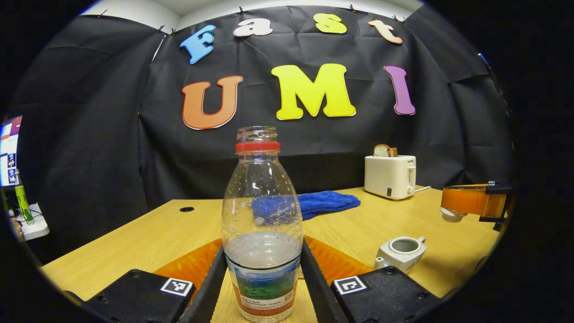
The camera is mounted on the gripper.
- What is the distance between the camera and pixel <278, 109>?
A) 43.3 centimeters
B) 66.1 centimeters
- B) 66.1 centimeters
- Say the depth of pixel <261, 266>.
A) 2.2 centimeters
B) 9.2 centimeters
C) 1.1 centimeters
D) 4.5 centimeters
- B) 9.2 centimeters
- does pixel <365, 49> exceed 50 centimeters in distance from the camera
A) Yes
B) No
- A) Yes
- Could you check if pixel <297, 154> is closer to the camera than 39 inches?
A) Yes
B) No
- A) Yes
